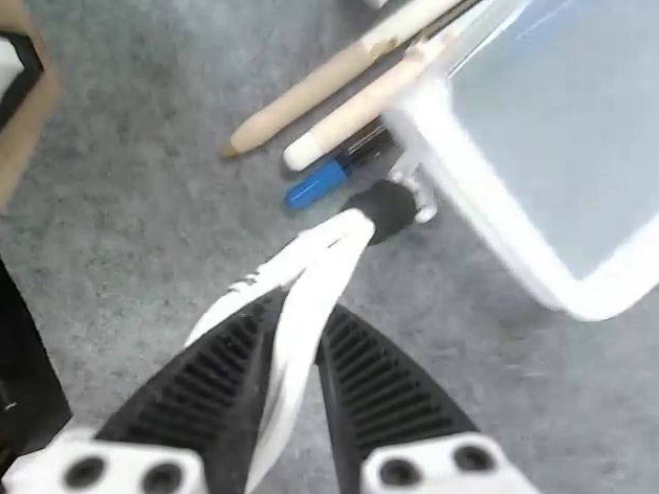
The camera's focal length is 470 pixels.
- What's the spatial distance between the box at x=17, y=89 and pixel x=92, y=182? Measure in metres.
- 0.043 meters
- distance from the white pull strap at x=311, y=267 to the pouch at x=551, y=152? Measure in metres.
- 0.132 meters
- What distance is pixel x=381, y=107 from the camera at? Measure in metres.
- 0.188 meters
